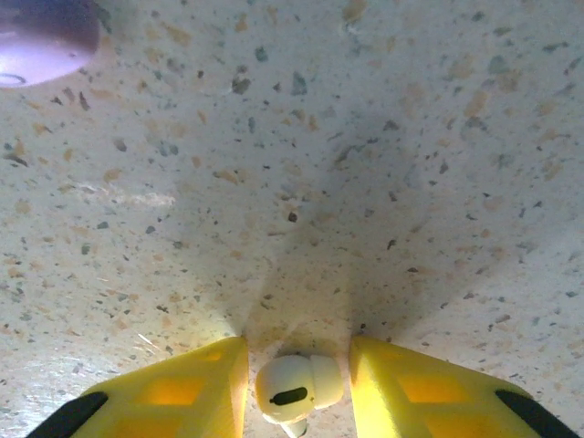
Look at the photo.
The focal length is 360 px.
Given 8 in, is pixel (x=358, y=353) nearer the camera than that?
yep
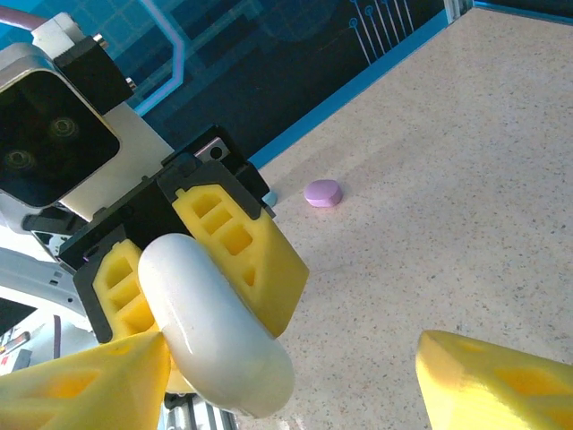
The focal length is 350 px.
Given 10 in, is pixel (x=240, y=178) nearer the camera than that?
yep
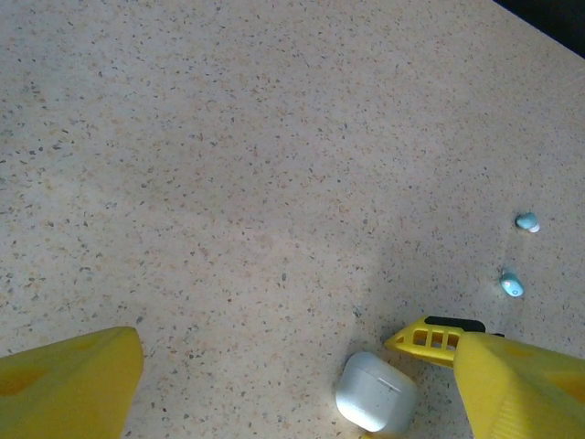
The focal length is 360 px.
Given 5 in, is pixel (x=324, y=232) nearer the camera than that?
nope
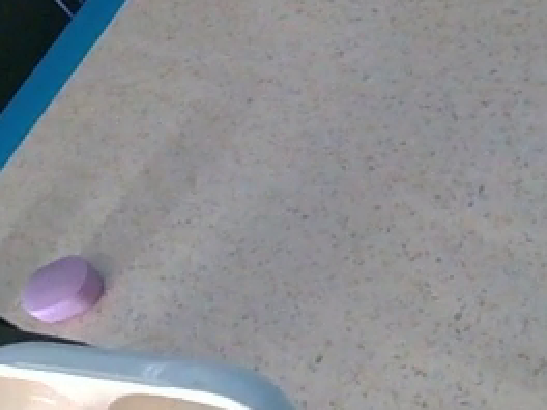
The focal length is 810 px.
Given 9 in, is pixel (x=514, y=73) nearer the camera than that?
nope
